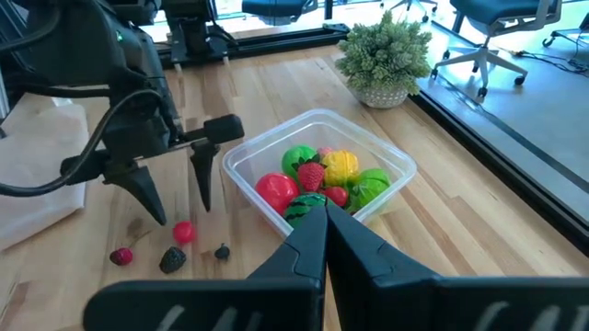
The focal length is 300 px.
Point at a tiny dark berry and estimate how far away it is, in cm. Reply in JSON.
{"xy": [172, 261], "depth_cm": 31.4}
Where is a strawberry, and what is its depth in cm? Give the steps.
Pixel: (309, 168)
Edge pixels: (298, 178), (324, 169)
Span in pixels = √((324 − 298)² + (178 − 169)²) = 28 px
Physical span ≈ 3.3 cm
Distance from the camera = focal length × physical span ÷ span in pixels = 300 × 3.3 ÷ 28 = 35.4 cm
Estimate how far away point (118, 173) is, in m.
0.297
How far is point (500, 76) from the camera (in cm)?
261.6
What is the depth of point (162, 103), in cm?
28.9
